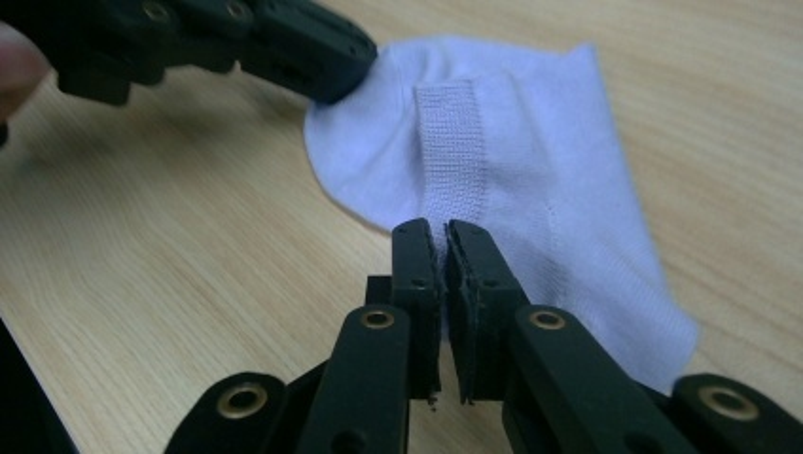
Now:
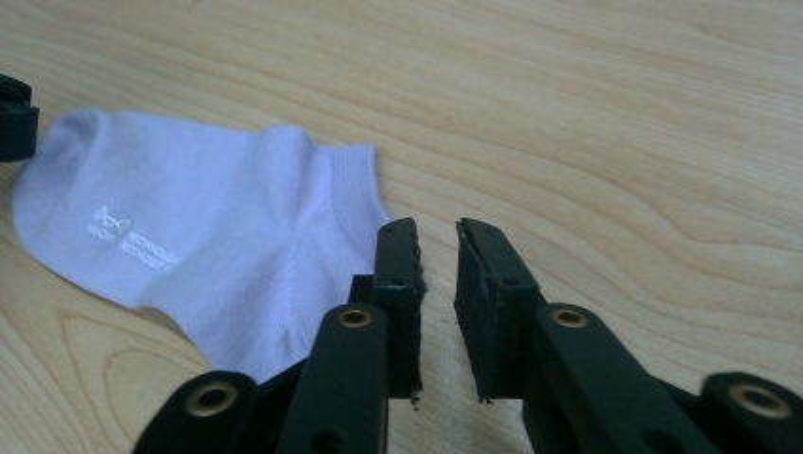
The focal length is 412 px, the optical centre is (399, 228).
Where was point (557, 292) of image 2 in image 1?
out of view
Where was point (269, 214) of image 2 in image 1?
out of view
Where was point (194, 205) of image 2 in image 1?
out of view
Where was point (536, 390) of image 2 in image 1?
on the gripper
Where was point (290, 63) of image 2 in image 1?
out of view
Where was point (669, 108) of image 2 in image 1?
out of view
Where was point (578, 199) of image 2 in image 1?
out of view
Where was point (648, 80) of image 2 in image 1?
out of view
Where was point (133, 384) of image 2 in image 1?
out of view
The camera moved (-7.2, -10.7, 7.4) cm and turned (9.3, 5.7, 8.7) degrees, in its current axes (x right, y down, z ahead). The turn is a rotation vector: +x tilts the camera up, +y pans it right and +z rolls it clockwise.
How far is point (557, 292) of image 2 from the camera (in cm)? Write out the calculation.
Same point in image 1: out of view, so can't triangulate
Depth ≈ 12.2 cm
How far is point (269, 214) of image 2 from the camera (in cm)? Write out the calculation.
Same point in image 1: out of view, so can't triangulate
Depth ≈ 14.2 cm
